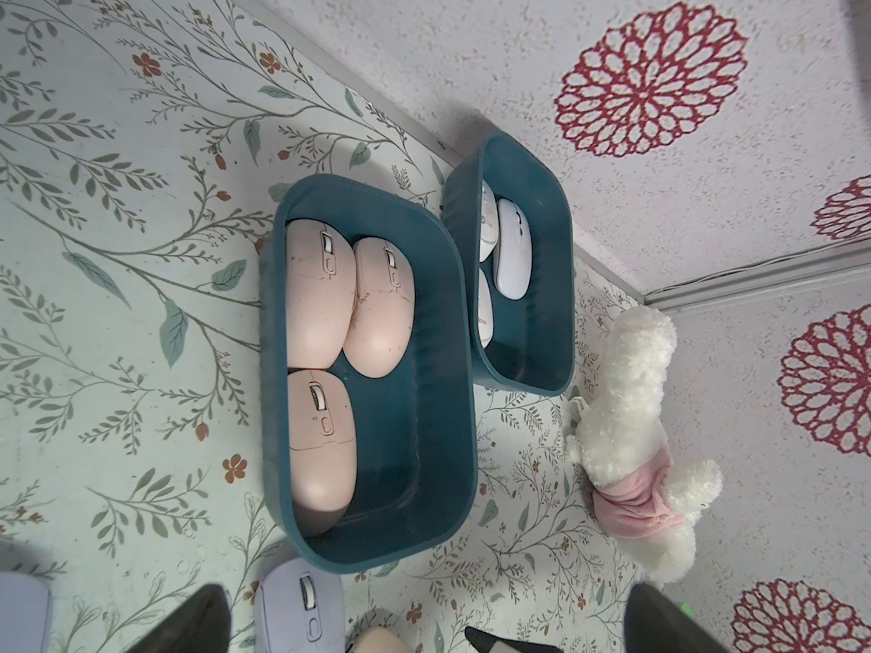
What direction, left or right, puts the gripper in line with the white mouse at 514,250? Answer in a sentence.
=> To line up with the white mouse at 514,250, the gripper must shift right.
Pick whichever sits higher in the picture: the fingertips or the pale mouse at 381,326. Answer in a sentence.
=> The pale mouse at 381,326 is higher in the picture.
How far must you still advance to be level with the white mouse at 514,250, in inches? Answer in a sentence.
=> In the gripper's forward direction, the gap from the tips to the white mouse at 514,250 measures 17.0 in.
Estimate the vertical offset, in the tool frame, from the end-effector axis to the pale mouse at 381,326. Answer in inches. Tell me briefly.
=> The gripper should go 1.5 in down.
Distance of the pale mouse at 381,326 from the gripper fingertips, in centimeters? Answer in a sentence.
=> The distance separating the pale mouse at 381,326 from the fingertips is 26.7 cm.
